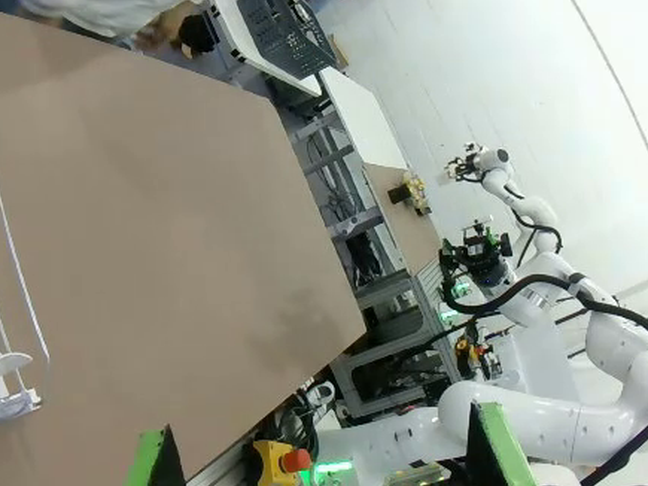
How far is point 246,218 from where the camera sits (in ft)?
3.031

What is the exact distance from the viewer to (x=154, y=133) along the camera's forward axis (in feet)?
2.506

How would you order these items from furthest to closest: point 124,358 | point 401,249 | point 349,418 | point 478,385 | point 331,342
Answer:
1. point 349,418
2. point 401,249
3. point 331,342
4. point 478,385
5. point 124,358

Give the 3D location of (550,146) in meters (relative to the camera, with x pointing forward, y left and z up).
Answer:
(3.889, -1.751, 0.761)

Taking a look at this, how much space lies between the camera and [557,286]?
1.088 m

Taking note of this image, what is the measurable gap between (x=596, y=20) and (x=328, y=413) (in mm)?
3845

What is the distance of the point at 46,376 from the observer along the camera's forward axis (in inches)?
17.01

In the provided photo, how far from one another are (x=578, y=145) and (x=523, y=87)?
0.617 metres

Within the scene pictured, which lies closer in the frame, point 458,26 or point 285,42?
point 285,42

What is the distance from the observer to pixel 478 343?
3034 mm

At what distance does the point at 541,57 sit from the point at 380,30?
4.395ft

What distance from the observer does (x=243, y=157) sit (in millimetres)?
1011

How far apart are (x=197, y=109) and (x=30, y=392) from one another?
635 millimetres

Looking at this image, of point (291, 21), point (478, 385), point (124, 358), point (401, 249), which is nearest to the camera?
point (124, 358)

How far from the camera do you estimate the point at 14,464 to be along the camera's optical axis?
367 millimetres

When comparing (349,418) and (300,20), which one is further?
(349,418)

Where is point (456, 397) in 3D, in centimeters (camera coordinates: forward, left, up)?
(91.1, -23.8, -27.2)

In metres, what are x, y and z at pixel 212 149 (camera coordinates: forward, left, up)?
(0.913, 0.193, 0.163)

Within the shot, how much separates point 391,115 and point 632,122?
1.956 metres

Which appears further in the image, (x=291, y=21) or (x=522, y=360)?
(x=522, y=360)

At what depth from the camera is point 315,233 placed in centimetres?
118.0

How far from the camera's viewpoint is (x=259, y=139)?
43.92 inches

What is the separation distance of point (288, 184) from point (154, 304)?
58.5 centimetres
